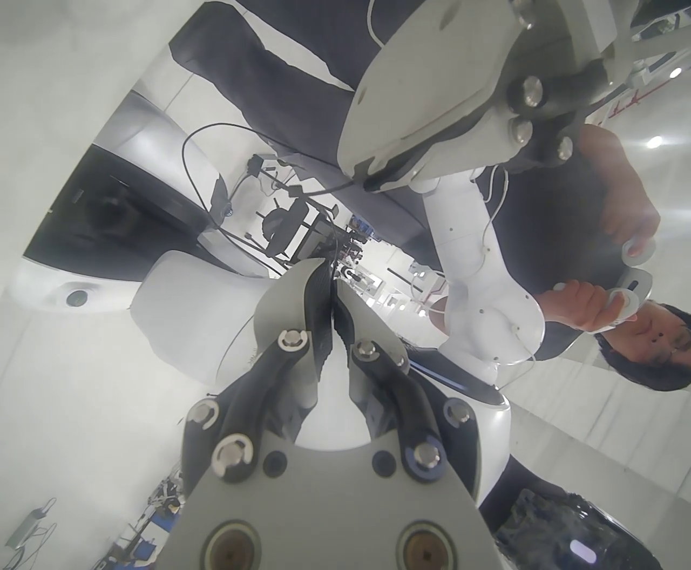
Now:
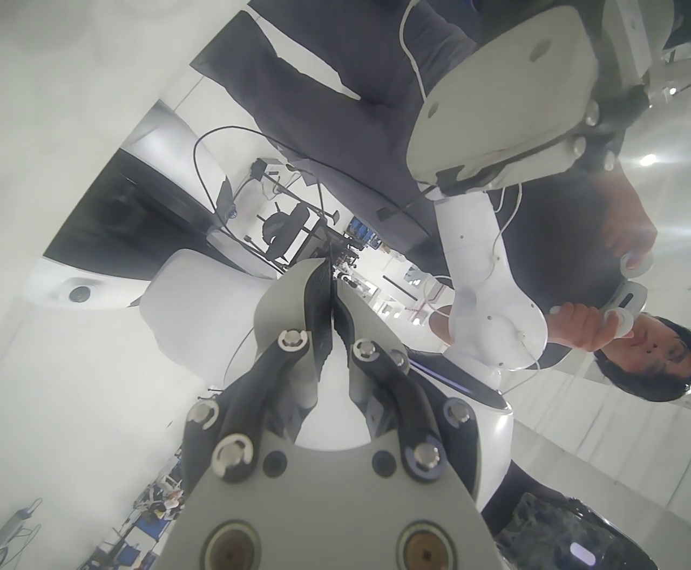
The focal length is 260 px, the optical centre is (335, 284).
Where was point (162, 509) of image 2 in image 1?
[176, 504]
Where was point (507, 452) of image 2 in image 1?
[505, 447]
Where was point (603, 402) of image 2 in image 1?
[612, 390]
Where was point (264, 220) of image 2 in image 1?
[264, 217]
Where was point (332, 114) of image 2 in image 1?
[320, 105]
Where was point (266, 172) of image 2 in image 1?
[263, 169]
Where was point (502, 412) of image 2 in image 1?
[499, 408]
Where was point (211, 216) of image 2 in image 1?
[206, 215]
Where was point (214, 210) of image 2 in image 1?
[207, 209]
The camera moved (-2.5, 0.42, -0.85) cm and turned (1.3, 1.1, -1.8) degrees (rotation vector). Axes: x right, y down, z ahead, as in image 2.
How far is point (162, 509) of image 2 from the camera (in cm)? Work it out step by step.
Match in image 1: (176, 504)
Lens distortion: too large to triangulate
Depth by eye ≈ 410.6 cm
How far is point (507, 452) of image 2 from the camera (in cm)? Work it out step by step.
Match in image 1: (505, 447)
Lens distortion: too large to triangulate
Depth by eye ≈ 37.1 cm
